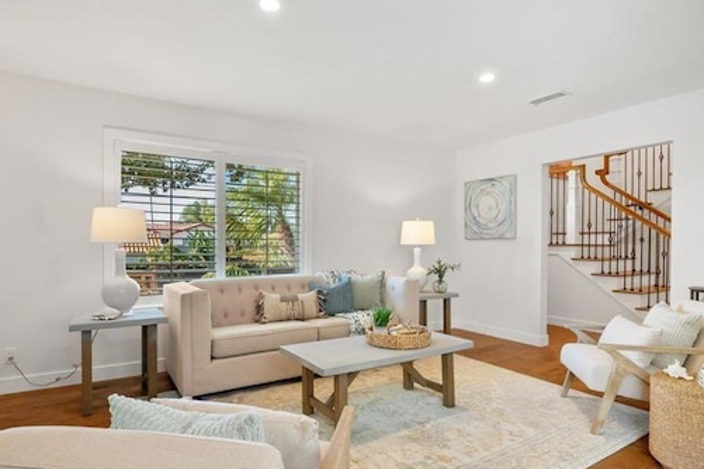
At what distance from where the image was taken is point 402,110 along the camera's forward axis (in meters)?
4.23

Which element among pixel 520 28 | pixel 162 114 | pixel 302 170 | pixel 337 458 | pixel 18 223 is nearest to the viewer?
pixel 337 458

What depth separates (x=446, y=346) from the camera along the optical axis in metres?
2.86

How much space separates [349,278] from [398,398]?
143 centimetres

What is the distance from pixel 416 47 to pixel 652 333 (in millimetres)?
2348

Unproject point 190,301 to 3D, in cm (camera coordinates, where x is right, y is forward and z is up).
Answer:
(-119, 304, -49)

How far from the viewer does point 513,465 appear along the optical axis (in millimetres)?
2181

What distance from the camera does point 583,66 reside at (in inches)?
126

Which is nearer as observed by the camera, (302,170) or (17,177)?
(17,177)

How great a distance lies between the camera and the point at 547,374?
147 inches

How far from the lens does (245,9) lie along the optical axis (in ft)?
8.02

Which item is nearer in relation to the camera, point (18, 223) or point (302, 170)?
point (18, 223)

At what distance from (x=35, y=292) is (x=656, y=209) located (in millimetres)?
7124

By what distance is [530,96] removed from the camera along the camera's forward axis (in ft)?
12.5

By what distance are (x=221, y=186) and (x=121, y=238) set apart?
125cm

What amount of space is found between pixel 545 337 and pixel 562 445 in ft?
8.63

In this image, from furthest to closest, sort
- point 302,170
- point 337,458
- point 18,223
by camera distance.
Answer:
point 302,170, point 18,223, point 337,458

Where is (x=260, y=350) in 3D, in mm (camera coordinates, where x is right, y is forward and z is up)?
(-741, 3342, -943)

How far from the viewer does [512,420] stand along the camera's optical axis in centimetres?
273

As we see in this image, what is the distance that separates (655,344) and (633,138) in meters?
2.40

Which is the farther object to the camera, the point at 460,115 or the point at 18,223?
the point at 460,115

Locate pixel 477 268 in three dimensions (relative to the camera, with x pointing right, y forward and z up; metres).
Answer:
(1.68, 5.62, -0.47)

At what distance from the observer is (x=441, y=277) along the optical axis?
502cm
